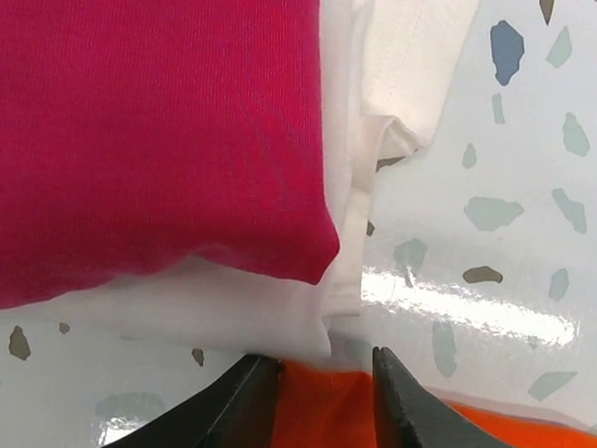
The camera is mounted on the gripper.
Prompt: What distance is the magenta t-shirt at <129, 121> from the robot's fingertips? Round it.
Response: about 0.09 metres

